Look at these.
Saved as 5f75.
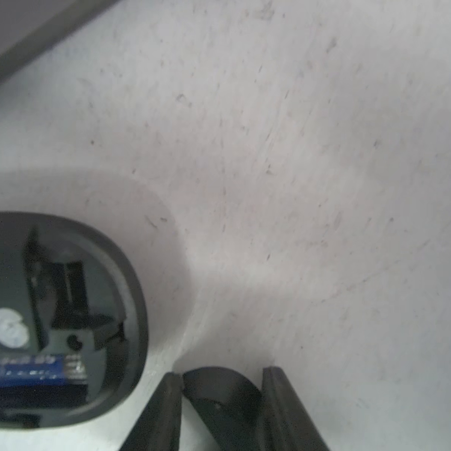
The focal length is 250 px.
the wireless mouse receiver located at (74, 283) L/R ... left
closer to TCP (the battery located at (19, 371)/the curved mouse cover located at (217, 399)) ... the curved mouse cover
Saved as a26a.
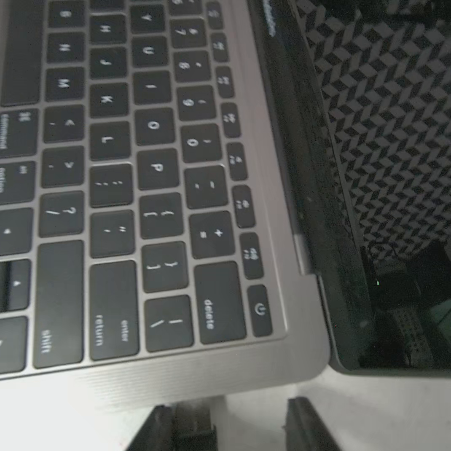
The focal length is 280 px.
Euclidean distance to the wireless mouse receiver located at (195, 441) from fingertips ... 11 mm
